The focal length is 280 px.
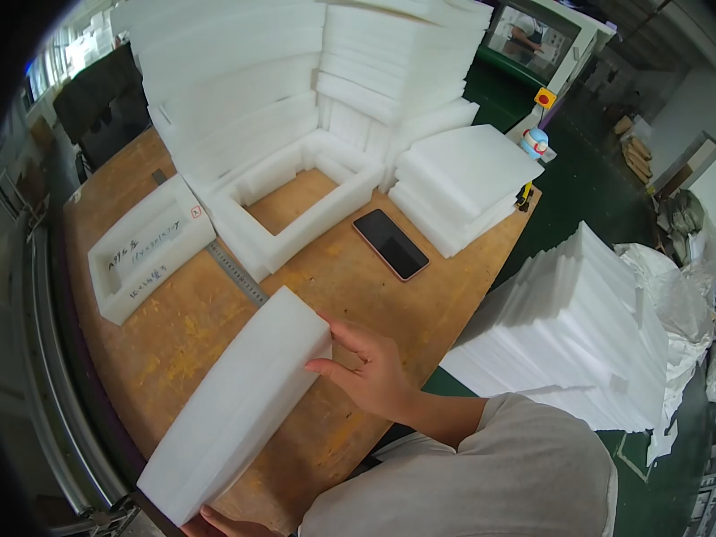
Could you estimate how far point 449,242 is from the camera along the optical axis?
52.4 cm

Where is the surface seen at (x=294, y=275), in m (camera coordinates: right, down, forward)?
(-0.118, 0.012, 0.502)

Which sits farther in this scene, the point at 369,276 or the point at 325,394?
the point at 369,276

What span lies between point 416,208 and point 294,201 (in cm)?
26.5

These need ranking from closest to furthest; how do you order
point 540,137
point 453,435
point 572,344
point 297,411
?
point 453,435 → point 297,411 → point 572,344 → point 540,137

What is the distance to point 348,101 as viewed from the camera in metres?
0.460

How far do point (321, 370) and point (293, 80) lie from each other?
19.98 inches

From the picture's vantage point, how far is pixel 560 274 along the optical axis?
1.741ft

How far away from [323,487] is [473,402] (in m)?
0.268

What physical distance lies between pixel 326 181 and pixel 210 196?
11.07 inches

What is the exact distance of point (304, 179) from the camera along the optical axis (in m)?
0.624

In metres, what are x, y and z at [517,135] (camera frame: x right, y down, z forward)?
(0.487, -0.435, 0.687)

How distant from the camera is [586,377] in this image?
19.52 inches

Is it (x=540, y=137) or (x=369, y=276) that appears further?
(x=540, y=137)

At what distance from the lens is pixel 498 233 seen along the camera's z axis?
611 millimetres

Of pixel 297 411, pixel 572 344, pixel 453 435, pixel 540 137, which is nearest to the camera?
pixel 453 435

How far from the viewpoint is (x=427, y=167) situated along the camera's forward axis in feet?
1.602

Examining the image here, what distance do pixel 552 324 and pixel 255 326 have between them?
58.5 centimetres

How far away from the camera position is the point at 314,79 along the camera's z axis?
45.9 centimetres

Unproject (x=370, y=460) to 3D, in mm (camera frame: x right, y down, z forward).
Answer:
(13, 343, 405)

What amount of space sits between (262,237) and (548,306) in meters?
0.601

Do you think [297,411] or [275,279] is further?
[275,279]

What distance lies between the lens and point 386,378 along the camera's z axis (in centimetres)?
27.0
